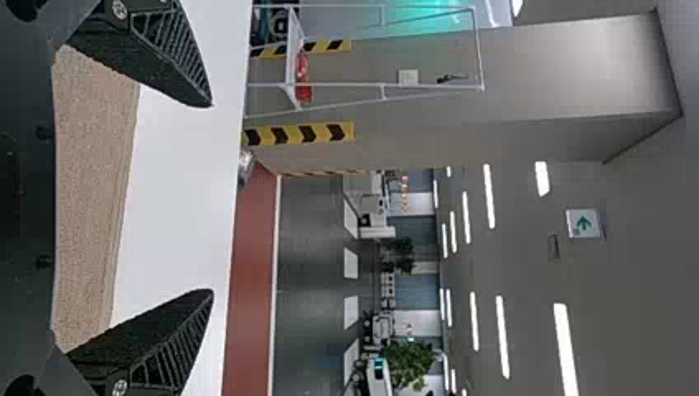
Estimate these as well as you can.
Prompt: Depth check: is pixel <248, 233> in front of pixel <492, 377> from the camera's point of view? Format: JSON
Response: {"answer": true}

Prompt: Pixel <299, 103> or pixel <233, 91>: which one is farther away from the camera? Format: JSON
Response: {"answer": "pixel <299, 103>"}

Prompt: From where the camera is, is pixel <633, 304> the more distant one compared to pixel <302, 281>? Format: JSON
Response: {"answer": false}

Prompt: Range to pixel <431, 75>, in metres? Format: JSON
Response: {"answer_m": 2.29}

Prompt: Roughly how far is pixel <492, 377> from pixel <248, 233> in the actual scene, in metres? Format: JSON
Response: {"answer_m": 6.12}

